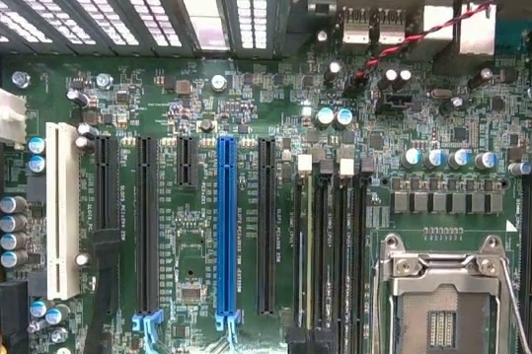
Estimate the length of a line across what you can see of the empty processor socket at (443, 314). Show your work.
True size ≈ 6.7 cm
Endpoints: (389, 314), (509, 314)
Size in pixels = 509 − 389 = 120 px
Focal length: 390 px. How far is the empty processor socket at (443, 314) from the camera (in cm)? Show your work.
Distance from the camera = focal length × true size ÷ size in pixels = 390 × 6.7 ÷ 120 = 21.8 cm
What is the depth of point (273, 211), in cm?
20.2
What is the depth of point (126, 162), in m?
0.201
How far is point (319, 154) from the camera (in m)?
0.199
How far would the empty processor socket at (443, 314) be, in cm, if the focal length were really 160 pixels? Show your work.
Distance from the camera = focal length × true size ÷ size in pixels = 160 × 6.7 ÷ 120 = 8.9 cm
